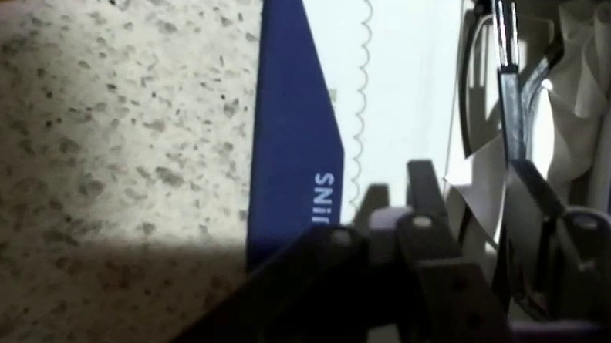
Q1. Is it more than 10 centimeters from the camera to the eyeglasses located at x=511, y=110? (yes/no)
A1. yes

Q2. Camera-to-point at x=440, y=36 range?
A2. 20.3 centimeters

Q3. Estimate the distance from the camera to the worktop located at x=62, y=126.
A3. 21.6 centimeters

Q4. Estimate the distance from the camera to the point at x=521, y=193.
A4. 14.6 centimeters

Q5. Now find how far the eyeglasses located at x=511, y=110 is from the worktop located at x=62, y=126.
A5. 16.1 centimeters

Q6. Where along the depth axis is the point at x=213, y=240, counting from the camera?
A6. 22.4 centimeters

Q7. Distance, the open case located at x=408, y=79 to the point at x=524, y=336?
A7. 13.1 centimeters

